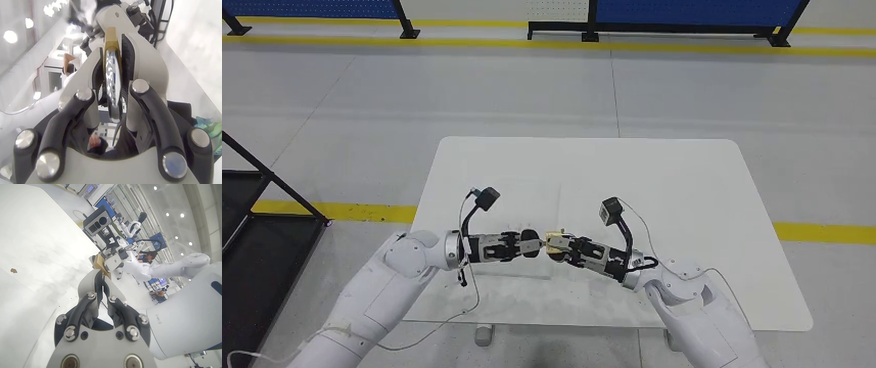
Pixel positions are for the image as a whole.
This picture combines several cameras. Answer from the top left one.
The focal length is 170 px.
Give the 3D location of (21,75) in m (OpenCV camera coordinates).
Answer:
(-2.488, -0.444, 4.687)

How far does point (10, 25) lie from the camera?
4.160m

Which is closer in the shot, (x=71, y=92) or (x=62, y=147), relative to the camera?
(x=62, y=147)

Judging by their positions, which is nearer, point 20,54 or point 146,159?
point 146,159

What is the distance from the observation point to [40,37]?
5.254 meters

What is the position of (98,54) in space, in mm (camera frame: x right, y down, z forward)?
(-9, -27, 124)

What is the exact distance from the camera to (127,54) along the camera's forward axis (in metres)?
0.123

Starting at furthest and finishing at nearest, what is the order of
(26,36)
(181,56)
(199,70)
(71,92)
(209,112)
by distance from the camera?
(26,36), (209,112), (181,56), (199,70), (71,92)

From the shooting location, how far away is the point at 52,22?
17.520 feet

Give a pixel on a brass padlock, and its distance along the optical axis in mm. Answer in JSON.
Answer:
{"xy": [111, 41], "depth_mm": 120}

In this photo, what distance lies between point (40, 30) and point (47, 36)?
0.298m

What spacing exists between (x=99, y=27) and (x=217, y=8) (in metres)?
0.220

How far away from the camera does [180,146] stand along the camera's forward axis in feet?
0.230

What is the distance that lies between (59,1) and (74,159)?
5.960 metres

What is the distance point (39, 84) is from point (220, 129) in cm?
524.3

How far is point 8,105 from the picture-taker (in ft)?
14.282

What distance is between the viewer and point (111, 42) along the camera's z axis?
119 mm

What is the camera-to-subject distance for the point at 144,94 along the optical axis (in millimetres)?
89
